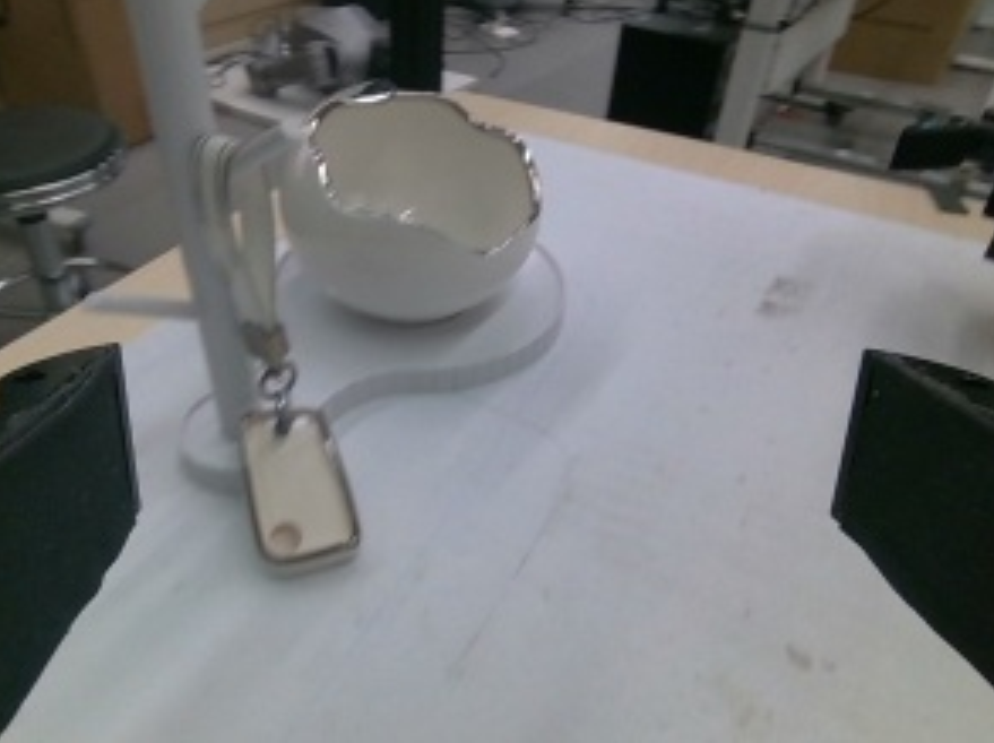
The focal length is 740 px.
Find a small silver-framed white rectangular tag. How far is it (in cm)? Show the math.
Pixel: (296, 486)
Edges: (248, 496), (345, 480)
Apparent size = √((345 − 248)² + (496 − 480)²) = 98 px
Physical size ≈ 4.0 cm
Depth = focal length × physical size / apparent size = 740 × 4.0 / 98 = 30.2 cm
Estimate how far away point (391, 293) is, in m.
0.355
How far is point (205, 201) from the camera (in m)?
0.245
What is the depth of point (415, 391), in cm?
36.8
